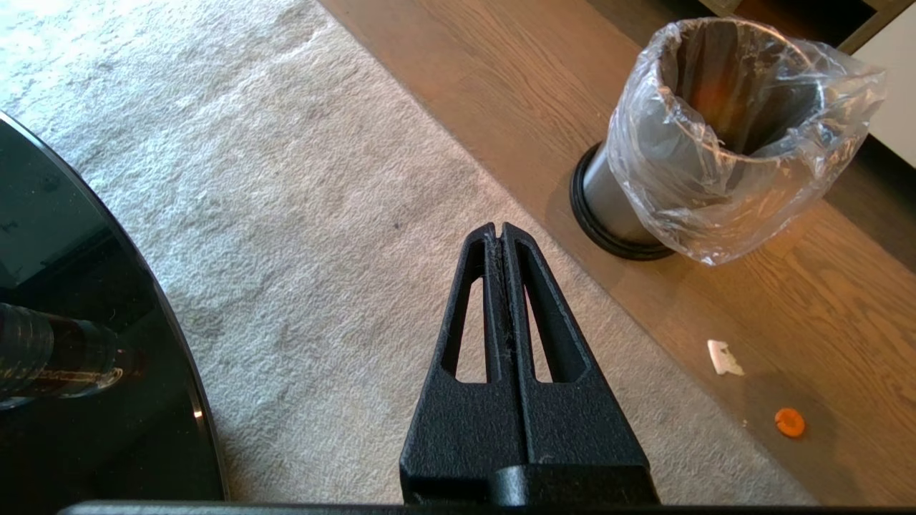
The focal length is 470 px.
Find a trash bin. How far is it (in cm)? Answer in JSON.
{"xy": [748, 104], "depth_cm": 59.3}
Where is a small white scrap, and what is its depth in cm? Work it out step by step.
Position in the image: (726, 365)
Opposite edges: (710, 339), (731, 373)
Size in pixels = √((731 − 710)² + (373 − 339)²) = 40 px
Real size ≈ 6.1 cm
Distance from the camera = focal length × real size ÷ size in pixels = 470 × 6.1 ÷ 40 = 71.7 cm
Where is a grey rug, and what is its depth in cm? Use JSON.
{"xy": [297, 197], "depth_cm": 80.5}
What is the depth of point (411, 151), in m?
0.84
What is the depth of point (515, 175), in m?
0.84
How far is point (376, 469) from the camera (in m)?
0.68
